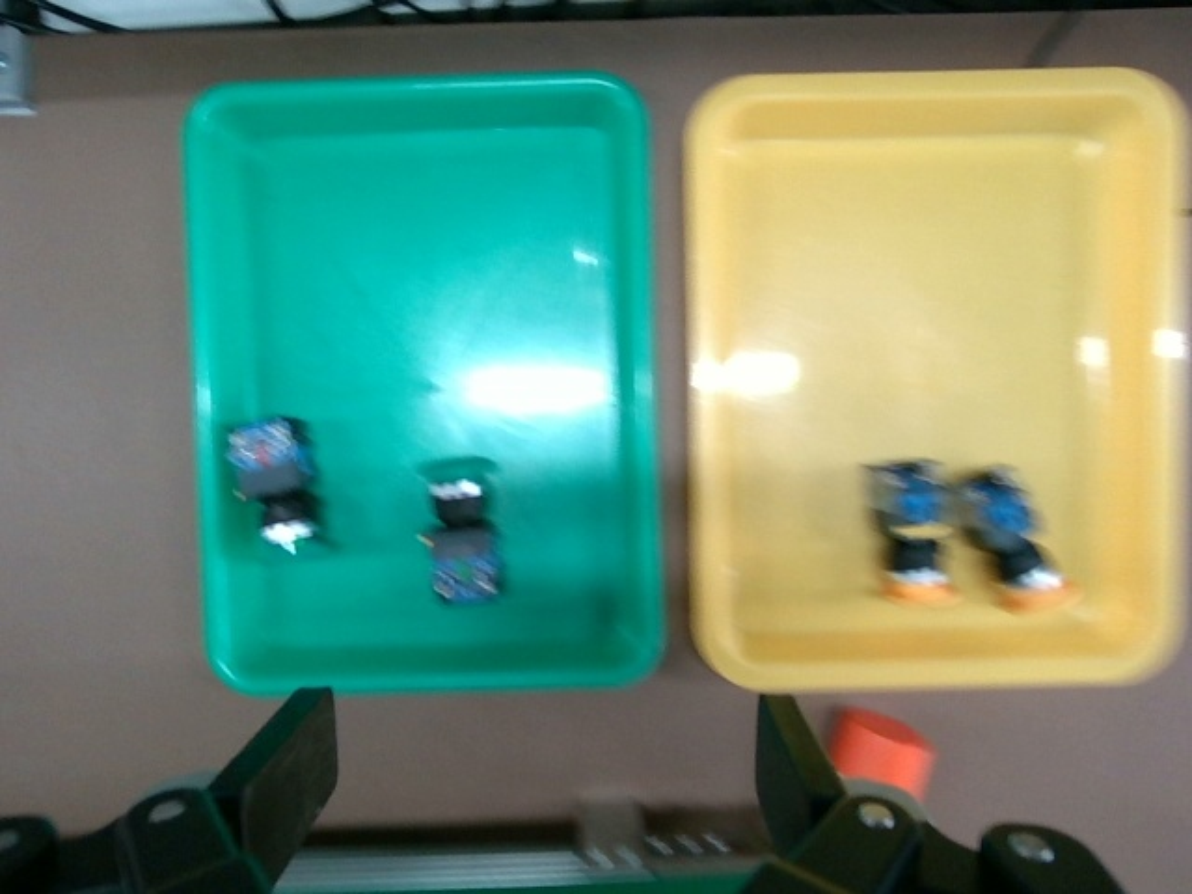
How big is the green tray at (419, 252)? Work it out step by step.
Actual size ≈ 33.2 cm
Edges: (413, 81), (433, 688)
Apparent size = sqrt((433 - 413)^2 + (688 - 81)^2) = 607 px
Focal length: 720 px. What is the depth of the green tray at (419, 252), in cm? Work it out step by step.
Distance = focal length * actual size / apparent size = 720 * 33.2 / 607 = 39.4 cm
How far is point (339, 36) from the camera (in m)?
0.411
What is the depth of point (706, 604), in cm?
39.3
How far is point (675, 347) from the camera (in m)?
0.414
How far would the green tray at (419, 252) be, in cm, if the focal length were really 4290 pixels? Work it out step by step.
Distance = focal length * actual size / apparent size = 4290 * 33.2 / 607 = 234.6 cm
